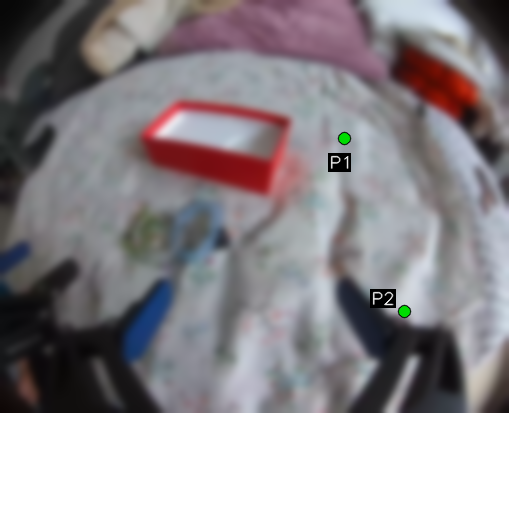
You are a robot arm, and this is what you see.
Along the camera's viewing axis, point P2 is 6.2 inches out.
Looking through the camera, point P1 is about 11.3 inches away.
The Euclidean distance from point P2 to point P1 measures 11.0 inches.
